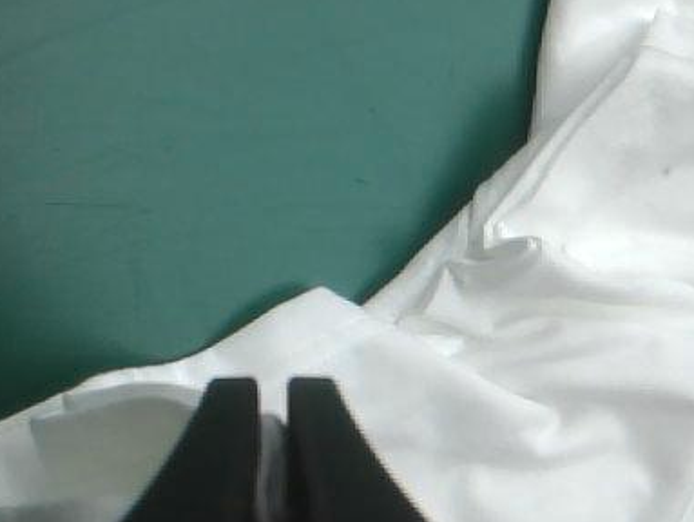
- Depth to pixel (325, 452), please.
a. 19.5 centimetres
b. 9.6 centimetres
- b
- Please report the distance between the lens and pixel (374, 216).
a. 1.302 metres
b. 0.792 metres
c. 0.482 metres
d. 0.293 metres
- d
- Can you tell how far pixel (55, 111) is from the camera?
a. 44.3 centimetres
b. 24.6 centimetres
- b
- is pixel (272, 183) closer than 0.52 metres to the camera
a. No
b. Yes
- b
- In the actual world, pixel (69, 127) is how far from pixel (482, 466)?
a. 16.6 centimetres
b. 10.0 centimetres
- a
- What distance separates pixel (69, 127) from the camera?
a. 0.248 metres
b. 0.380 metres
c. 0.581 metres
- a
